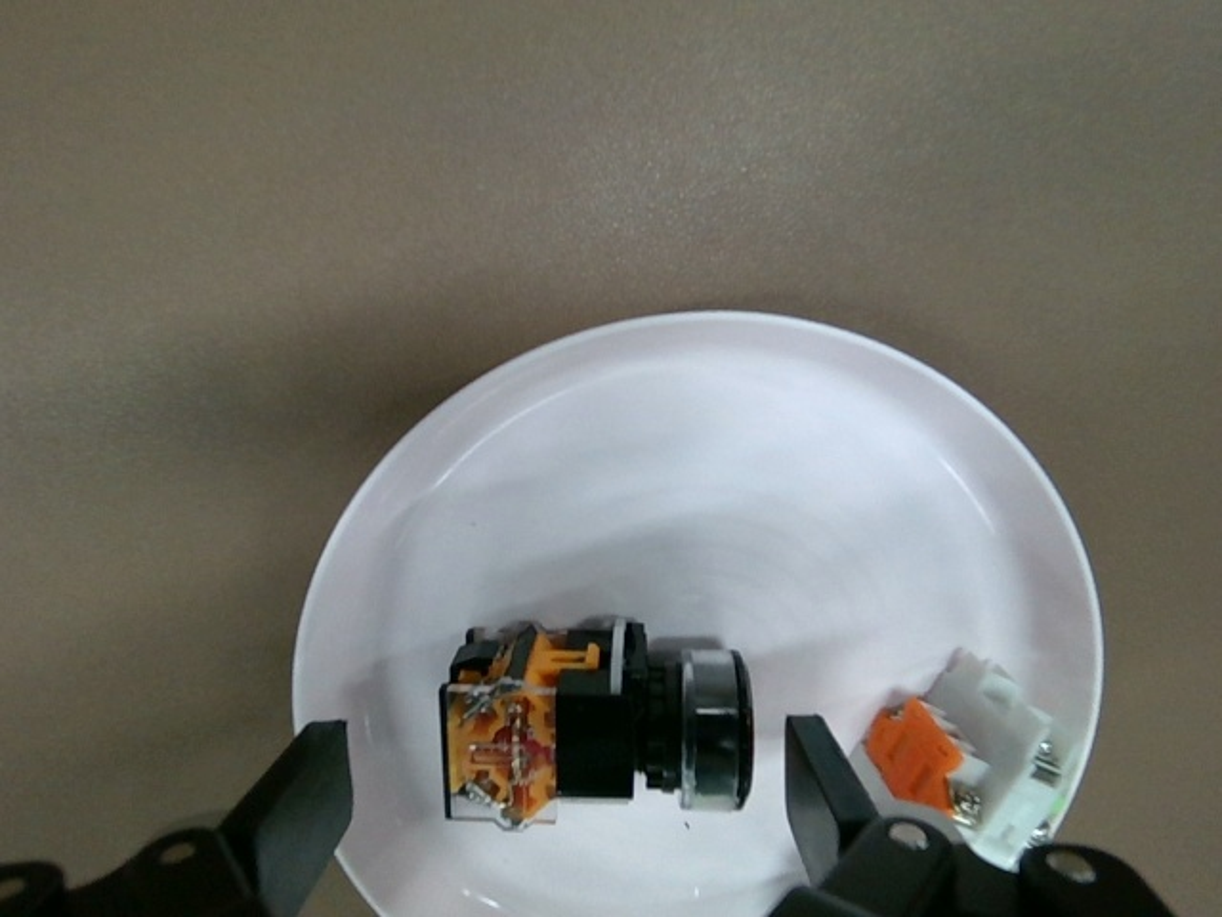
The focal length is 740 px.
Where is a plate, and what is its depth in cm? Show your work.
Position in the image: (770, 486)
Edges: (304, 615), (1098, 615)
Size in pixels = 1098 − 304 = 794 px
Real size ≈ 17.6 cm
Distance = focal length × real size ÷ size in pixels = 740 × 17.6 ÷ 794 = 16.4 cm
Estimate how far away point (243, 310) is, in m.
0.162
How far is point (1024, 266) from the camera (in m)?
0.166
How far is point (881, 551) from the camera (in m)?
0.177
